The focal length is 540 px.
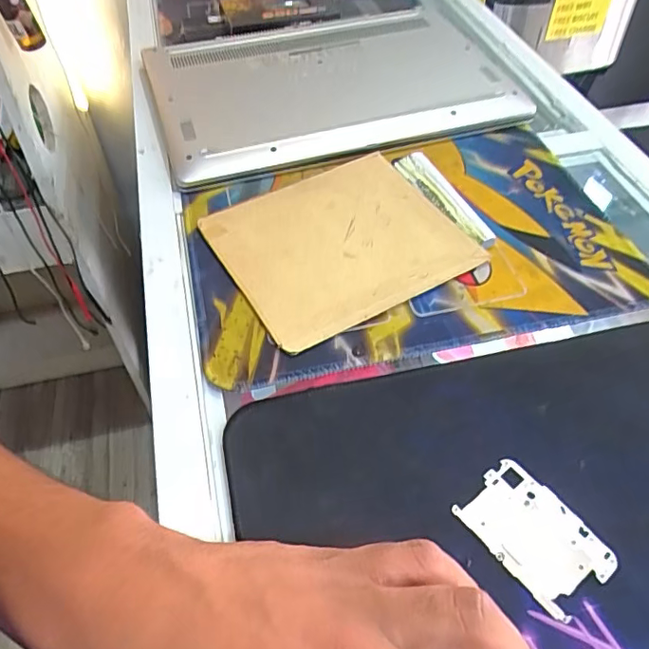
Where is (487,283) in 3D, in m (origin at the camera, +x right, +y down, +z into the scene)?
(0.107, -0.027, 0.353)

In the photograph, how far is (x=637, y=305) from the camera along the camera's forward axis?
0.345 m

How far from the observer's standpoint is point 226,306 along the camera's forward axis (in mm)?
338

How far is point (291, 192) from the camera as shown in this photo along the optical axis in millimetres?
405

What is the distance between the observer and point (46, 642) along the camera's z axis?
0.572 ft

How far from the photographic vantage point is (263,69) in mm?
511

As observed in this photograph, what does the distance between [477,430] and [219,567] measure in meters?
0.156

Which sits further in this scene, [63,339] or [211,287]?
[63,339]

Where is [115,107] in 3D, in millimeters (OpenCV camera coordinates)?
(-524, -543, 1349)

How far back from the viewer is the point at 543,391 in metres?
0.302

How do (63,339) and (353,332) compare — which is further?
(63,339)

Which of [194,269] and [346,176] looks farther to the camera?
[346,176]

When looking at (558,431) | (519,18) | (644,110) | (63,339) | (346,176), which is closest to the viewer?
(558,431)

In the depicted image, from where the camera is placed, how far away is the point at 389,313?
335mm

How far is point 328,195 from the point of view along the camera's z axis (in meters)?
0.400

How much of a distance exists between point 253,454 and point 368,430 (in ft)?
0.203

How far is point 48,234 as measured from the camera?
34.87 inches

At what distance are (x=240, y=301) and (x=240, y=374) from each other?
54 mm

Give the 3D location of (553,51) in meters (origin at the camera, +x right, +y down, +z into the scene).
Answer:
(0.459, -0.547, 1.079)

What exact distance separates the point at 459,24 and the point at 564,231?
32.4cm

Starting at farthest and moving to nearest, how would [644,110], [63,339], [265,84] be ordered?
[644,110]
[63,339]
[265,84]

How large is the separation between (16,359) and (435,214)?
4.776ft

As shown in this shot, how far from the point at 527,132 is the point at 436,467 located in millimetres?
333
